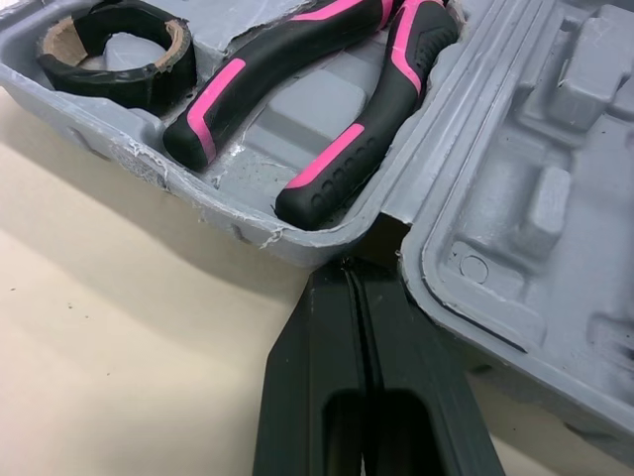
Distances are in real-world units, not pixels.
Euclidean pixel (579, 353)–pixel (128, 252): 11.2 cm
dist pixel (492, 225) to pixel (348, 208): 3.8 cm
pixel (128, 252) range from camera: 10.2 cm
